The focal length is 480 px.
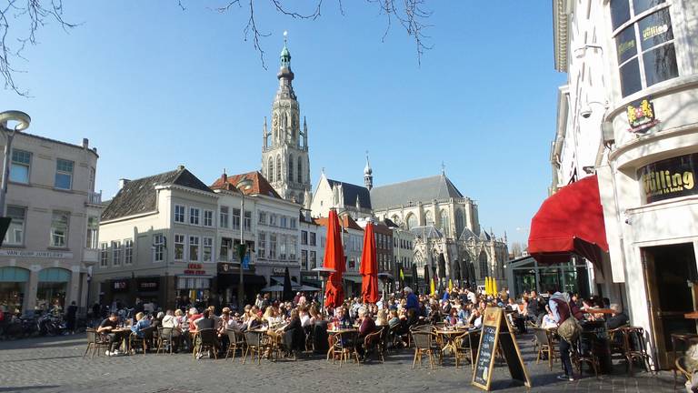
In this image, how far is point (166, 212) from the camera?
3206 centimetres

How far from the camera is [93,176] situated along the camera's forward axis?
27.1m

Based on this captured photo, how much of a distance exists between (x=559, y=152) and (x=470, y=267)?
20857mm

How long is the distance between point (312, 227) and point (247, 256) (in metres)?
13.6

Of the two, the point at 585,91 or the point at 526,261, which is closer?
the point at 585,91

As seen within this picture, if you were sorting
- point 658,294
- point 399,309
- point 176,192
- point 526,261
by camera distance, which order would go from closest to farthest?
point 658,294 < point 399,309 < point 526,261 < point 176,192

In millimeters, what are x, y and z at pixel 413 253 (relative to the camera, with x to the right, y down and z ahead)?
(10530, 9335, 79688)

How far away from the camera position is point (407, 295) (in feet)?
51.8

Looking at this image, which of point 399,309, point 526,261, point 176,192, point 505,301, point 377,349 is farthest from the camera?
point 176,192

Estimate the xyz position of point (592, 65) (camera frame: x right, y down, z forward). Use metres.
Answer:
(6.11, -3.28, 12.18)

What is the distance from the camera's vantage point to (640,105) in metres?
8.37

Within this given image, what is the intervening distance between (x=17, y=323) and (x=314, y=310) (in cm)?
1357

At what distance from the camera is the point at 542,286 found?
106 ft

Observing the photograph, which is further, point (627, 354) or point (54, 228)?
point (54, 228)

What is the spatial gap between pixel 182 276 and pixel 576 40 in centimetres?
2670

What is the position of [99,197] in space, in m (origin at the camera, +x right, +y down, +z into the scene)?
(-13.80, 0.08, 26.81)

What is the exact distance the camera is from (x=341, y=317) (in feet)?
44.4

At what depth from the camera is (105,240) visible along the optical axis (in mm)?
35625

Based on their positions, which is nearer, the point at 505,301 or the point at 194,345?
the point at 194,345

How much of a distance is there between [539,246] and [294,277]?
33.8 metres

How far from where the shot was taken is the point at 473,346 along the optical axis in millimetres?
10352

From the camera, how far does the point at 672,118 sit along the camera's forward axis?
7.94 m

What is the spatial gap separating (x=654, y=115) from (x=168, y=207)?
29.4 metres
